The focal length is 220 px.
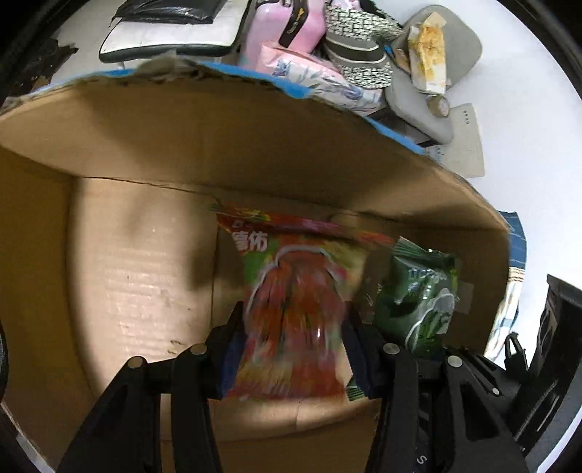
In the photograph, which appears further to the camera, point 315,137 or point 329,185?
point 329,185

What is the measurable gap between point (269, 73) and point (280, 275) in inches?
28.28

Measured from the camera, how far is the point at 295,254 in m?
0.132

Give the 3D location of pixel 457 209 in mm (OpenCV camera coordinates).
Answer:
(101, -23, 109)

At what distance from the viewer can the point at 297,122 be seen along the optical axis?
54 mm

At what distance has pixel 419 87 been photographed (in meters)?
0.602

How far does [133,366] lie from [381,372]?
89mm

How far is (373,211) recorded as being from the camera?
161 millimetres

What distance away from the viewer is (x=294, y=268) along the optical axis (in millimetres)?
131

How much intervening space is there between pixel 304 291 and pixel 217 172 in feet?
0.272

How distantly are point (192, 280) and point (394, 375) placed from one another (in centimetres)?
13.3

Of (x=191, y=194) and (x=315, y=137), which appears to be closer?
(x=315, y=137)

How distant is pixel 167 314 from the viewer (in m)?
0.136

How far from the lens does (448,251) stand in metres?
0.180

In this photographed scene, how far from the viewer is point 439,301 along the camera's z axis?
0.110 m

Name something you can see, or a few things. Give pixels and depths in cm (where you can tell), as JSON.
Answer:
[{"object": "green bag", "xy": [418, 305], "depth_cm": 10.8}, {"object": "grey chair", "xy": [464, 45]}, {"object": "red floral snack bag", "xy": [294, 309], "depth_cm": 12.8}, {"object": "pink suitcase", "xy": [284, 28]}, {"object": "open cardboard box", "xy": [145, 284], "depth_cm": 12.9}, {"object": "patterned bag", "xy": [357, 43]}]

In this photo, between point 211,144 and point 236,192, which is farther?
point 236,192

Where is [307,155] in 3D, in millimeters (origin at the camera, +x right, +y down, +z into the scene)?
(5, -33, 76)
